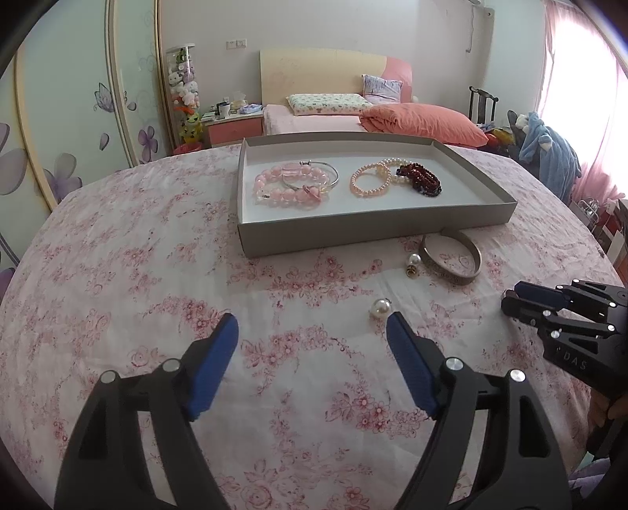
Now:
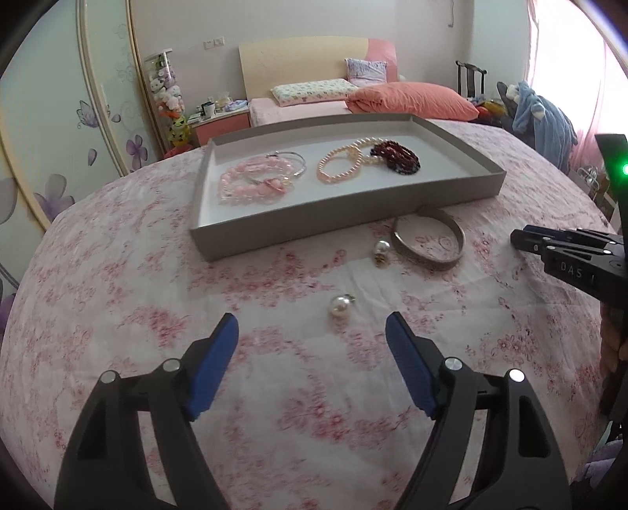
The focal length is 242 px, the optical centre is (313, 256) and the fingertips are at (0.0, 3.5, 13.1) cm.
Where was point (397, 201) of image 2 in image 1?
[423, 220]
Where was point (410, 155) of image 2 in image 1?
[433, 179]
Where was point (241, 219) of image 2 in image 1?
[285, 221]
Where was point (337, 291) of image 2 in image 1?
[376, 295]
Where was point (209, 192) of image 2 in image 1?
[245, 191]
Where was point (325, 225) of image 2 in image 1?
[364, 236]
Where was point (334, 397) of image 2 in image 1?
[376, 391]
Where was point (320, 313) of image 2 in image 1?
[361, 314]
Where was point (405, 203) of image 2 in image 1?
[430, 223]
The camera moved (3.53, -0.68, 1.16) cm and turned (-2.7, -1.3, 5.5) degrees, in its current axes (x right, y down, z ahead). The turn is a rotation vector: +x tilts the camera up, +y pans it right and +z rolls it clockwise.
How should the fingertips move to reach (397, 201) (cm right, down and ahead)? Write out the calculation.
In image 1: (423, 220)
Lens distortion: too large to triangulate
Estimated depth ≈ 18.6 cm
Right of the camera ≈ 6.9 cm
Down from the camera ≈ -4.5 cm
Offset = (right, down, depth) − fingertips = (6.9, -4.5, 18.6) − (0.0, 3.5, 13.1) = (6.9, -8.0, 5.5) cm
Would the fingertips close on that exact spot? no
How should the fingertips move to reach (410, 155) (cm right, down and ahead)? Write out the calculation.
In image 1: (433, 179)
Lens distortion: too large to triangulate
Estimated depth ≈ 26.1 cm
Right of the camera ≈ 12.0 cm
Down from the camera ≈ -12.3 cm
Offset = (right, down, depth) − fingertips = (12.0, -12.3, 26.1) − (0.0, 3.5, 13.1) = (12.0, -15.8, 13.0) cm
Would the fingertips close on that exact spot? no
